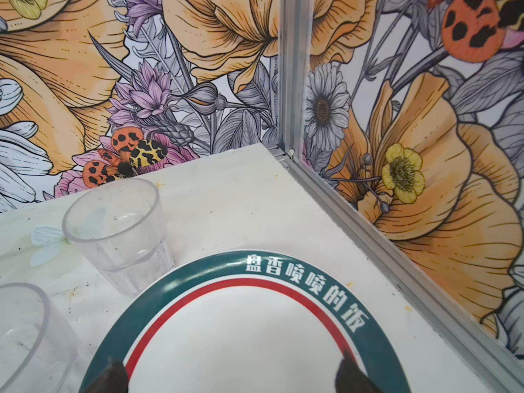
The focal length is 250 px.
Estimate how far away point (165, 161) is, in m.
0.47
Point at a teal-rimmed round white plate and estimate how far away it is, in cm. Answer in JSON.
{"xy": [233, 340], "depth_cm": 19.1}
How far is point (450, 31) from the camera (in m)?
0.21
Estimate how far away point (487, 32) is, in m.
0.18
